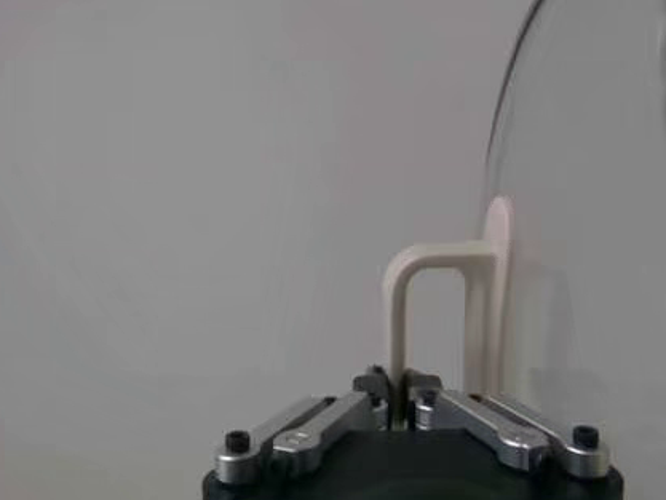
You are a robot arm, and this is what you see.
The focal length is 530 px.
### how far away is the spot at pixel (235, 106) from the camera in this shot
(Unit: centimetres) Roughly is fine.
approximately 55cm

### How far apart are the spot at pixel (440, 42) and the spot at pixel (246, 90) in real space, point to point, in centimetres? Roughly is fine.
approximately 20cm

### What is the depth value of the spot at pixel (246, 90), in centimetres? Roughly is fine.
approximately 55cm

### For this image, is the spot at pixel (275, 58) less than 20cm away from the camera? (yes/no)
no

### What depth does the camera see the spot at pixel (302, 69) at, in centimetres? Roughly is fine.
approximately 53cm

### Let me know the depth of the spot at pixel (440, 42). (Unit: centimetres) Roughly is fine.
approximately 49cm

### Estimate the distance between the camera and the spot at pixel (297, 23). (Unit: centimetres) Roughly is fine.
approximately 53cm

